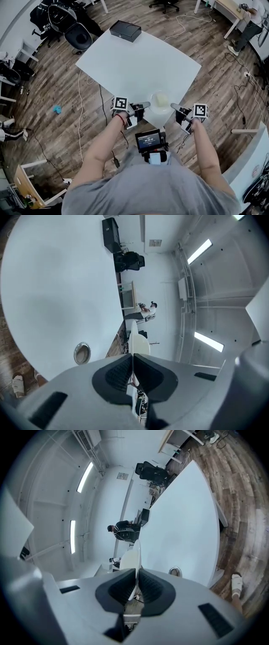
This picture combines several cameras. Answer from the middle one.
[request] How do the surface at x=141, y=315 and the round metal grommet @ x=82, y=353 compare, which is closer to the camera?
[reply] the round metal grommet @ x=82, y=353
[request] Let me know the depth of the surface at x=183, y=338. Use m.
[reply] 2.760 meters
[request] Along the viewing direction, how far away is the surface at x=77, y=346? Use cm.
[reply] 14.5 centimeters
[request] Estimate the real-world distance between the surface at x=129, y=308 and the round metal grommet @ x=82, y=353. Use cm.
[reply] 228.2 centimeters
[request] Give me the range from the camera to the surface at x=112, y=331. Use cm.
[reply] 37.7 centimeters
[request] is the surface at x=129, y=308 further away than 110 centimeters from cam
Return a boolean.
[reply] true
